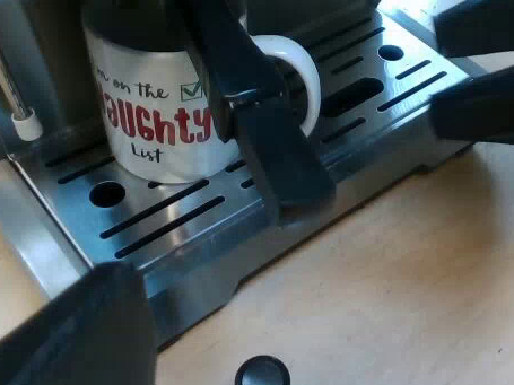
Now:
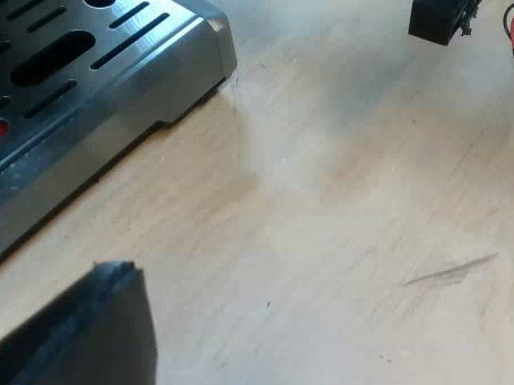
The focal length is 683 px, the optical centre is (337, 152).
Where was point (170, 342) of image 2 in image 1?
[407, 361]
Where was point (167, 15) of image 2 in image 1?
[445, 73]
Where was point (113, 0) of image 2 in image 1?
[401, 56]
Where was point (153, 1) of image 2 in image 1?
[434, 60]
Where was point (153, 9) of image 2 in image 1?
[433, 67]
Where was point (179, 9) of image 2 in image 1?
[455, 70]
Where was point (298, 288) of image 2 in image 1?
out of view
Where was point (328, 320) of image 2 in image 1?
out of view
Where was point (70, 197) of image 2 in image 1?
[339, 216]
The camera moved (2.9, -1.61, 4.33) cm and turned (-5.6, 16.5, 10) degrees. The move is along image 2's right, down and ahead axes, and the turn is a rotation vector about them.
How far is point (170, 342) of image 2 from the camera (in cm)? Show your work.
Same point in image 1: (407, 361)
Lens distortion: small
With the camera's turn undone = (407, 361) rotated by (5.6, -16.5, -10) degrees = (239, 293)
Parallax in x = 239 - 170 = 69 px
Pixels from centre = 239 - 337 = -98 px
Depth = (focal length × move right - pixels from centre × move ahead) / parallax = (683 × 2.9 - (-98) × 4.33) / 69 = (1980.7 - (-424.34)) / 69 = 2405.04 / 69 = 34.9 cm
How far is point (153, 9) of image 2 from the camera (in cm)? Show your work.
Same point in image 1: (433, 67)
Lens distortion: small
With the camera's turn undone = (433, 67) rotated by (5.6, -16.5, -10) degrees = (213, -1)
Parallax in x = 213 - 153 = 60 px
Pixels from centre = 213 - 337 = -124 px
Depth = (focal length × move right - pixels from centre × move ahead) / parallax = (683 × 2.9 - (-124) × 4.33) / 60 = (1980.7 - (-536.92)) / 60 = 2517.62 / 60 = 42.0 cm
